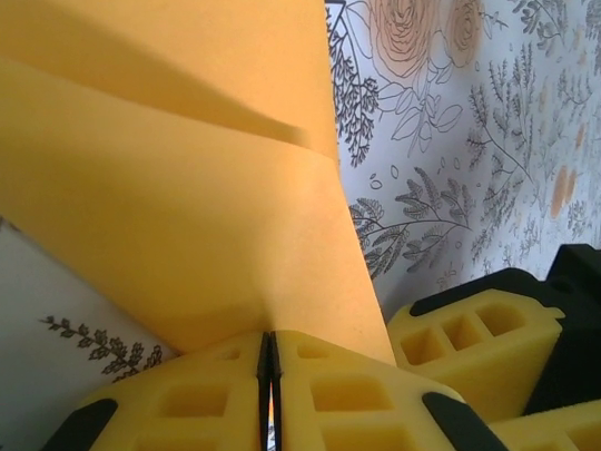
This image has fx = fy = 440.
- Work out how far the folded orange-yellow paper near (124, 145) is from the camera's viewpoint.
1: 0.064 m
2: 0.126 m
3: 0.090 m
- 1
- Which way, up or down in the wrist camera picture, should the jaws move so they point straight at the folded orange-yellow paper near (124, 145)?
1: down
2: up
- 2
- which way to nudge the arm for the folded orange-yellow paper near (124, 145), left or right
1: left
2: right
- 1
